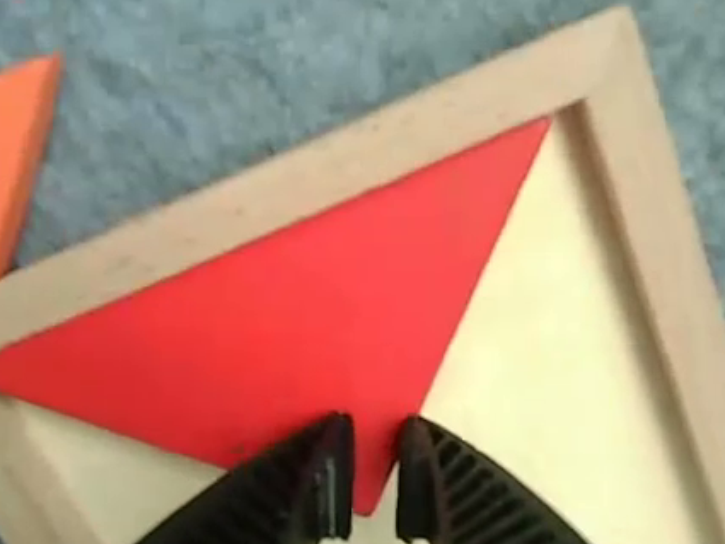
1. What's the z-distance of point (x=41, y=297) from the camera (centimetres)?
11.7
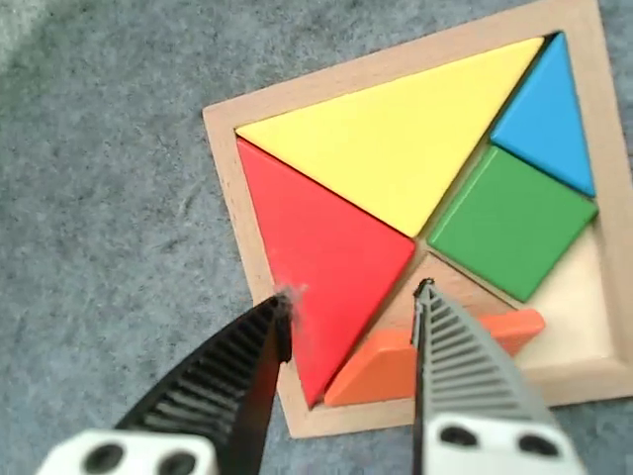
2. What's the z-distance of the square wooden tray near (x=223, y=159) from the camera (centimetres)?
15.0
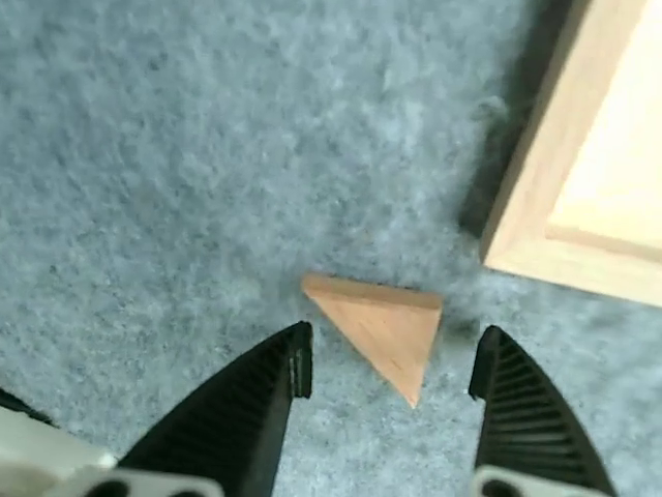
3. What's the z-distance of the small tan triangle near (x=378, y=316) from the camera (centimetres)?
11.6
